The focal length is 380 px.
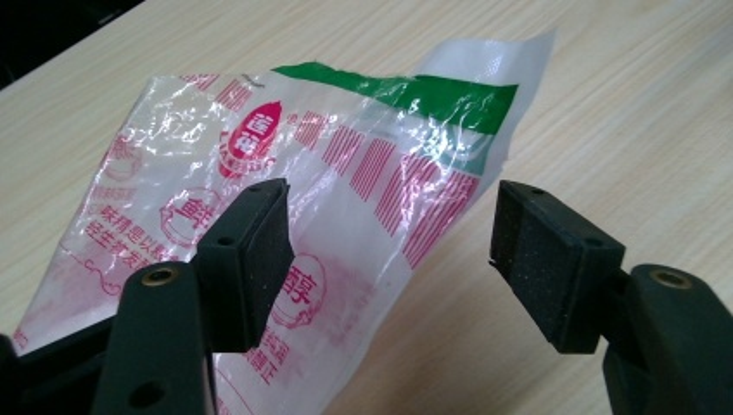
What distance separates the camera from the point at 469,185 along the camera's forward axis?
88mm

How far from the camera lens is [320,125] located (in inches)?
4.29

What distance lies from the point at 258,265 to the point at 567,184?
5.23 inches

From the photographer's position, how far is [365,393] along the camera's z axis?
13.4 cm

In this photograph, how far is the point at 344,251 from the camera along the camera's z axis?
9.7cm

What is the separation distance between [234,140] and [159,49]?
0.249 m

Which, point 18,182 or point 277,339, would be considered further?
point 18,182

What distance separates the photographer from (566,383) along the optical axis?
12.0 centimetres

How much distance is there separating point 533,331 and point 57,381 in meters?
0.129

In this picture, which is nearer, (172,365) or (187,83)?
(172,365)

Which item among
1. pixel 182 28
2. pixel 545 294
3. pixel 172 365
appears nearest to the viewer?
pixel 172 365

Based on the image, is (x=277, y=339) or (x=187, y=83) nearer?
(x=277, y=339)

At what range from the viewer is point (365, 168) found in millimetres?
100

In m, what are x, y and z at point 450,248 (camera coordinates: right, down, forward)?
(0.034, 0.016, 0.153)

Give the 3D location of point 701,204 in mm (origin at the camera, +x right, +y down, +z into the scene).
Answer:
(122, -1, 136)

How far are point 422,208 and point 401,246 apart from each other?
0.010 m

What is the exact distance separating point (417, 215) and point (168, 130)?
0.089 metres

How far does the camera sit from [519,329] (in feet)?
0.431

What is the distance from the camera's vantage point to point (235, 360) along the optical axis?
0.096 metres

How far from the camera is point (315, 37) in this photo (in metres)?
0.254

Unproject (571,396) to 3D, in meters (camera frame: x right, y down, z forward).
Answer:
(0.065, 0.060, 0.118)

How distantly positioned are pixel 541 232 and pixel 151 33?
1.201 ft

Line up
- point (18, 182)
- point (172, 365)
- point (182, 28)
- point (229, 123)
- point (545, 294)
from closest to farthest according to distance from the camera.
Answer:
point (172, 365), point (545, 294), point (229, 123), point (18, 182), point (182, 28)
